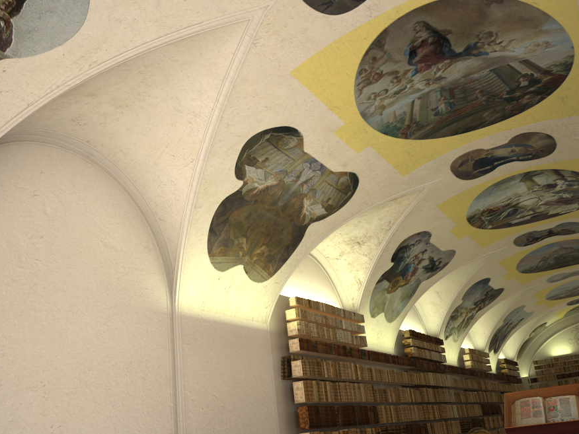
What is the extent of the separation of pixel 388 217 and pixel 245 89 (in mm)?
7321

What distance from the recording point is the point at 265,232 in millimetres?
12407

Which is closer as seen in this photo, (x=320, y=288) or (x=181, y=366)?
(x=181, y=366)

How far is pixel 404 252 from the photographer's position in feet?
57.1

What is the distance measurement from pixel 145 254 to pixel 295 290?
5493mm

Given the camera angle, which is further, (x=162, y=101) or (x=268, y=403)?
(x=268, y=403)

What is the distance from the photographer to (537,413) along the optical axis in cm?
918

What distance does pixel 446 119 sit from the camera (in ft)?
39.9

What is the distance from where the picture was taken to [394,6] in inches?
347

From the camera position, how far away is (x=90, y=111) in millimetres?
9100

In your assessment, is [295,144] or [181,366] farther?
[295,144]

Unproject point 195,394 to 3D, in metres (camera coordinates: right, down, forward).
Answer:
(-1.70, 3.21, 10.52)

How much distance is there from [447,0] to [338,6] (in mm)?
1670

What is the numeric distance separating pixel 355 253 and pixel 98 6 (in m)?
10.9

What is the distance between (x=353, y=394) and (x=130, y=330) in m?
7.24

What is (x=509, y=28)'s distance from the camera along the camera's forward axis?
9.50 m

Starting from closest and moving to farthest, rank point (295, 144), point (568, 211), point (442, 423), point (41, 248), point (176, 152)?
1. point (41, 248)
2. point (176, 152)
3. point (295, 144)
4. point (568, 211)
5. point (442, 423)

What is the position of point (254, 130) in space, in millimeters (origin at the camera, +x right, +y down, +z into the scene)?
(-609, -1517, 10309)

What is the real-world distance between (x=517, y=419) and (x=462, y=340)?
17.9 metres

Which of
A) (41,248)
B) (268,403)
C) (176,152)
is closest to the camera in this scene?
(41,248)

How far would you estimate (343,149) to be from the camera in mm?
11997

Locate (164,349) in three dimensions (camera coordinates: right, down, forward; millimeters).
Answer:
(-2210, 2333, 10291)

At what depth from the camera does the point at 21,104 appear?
7493 mm
